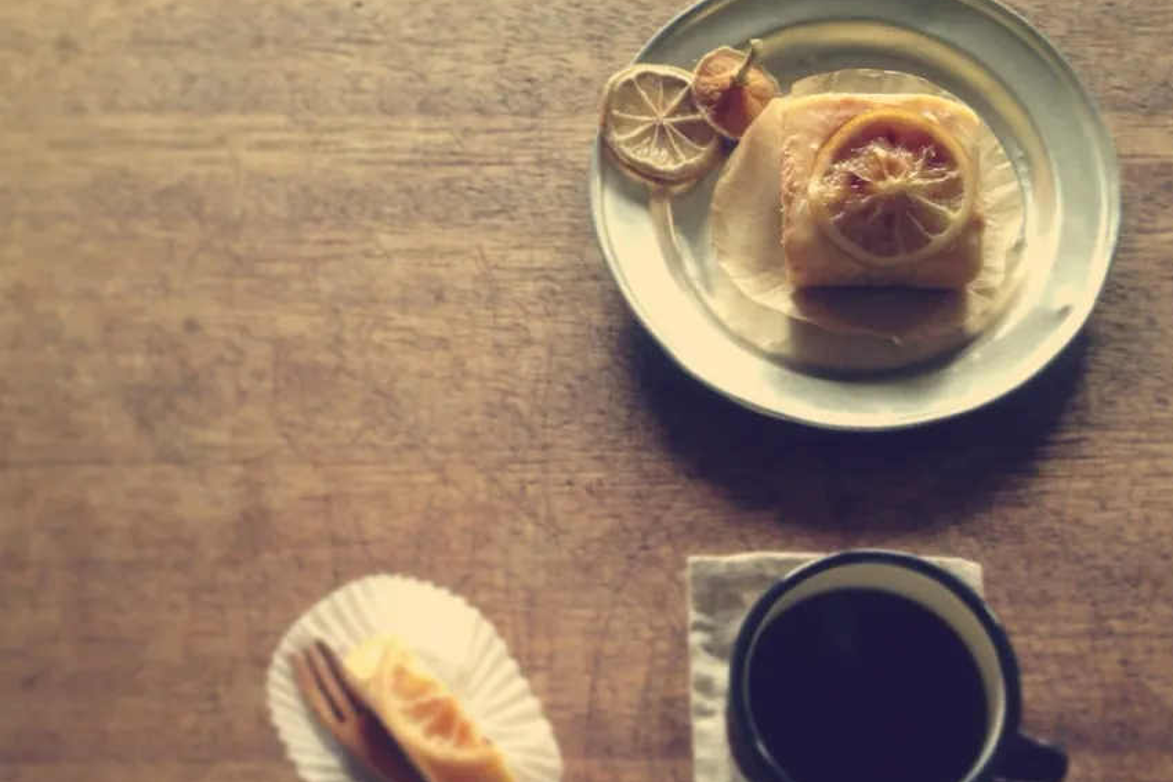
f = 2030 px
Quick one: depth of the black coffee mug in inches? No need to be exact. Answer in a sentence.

The range from the camera to the black coffee mug is 24 in.

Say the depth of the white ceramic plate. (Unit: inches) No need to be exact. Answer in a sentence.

Measured from the camera, the white ceramic plate is 28 in away.

